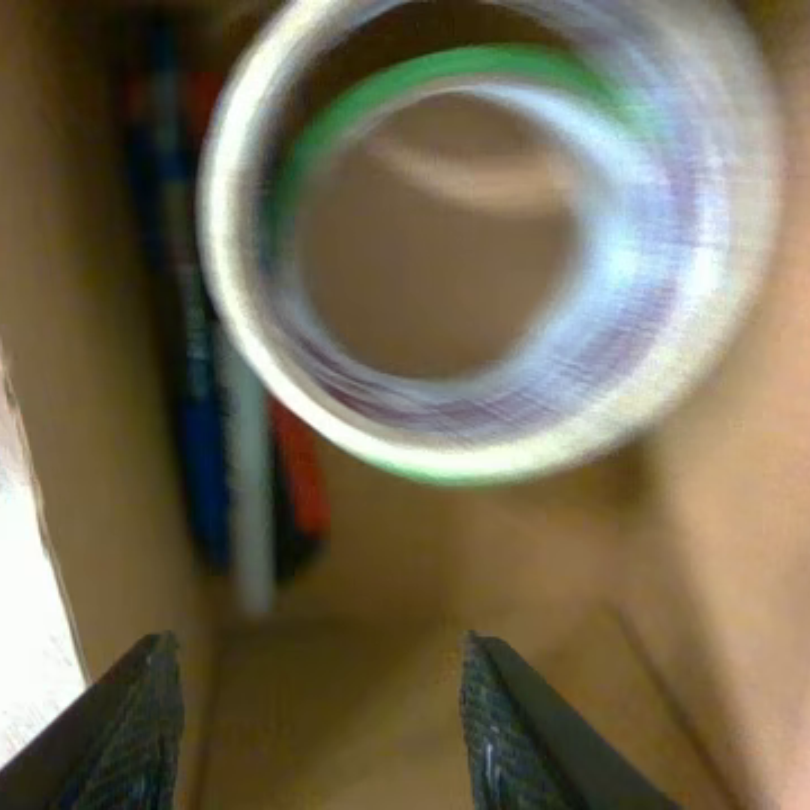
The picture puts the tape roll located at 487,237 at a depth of 19.8 cm.
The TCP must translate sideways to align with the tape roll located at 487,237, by 4.3 cm to the right.
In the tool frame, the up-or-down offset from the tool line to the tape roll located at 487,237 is 3.0 cm up.
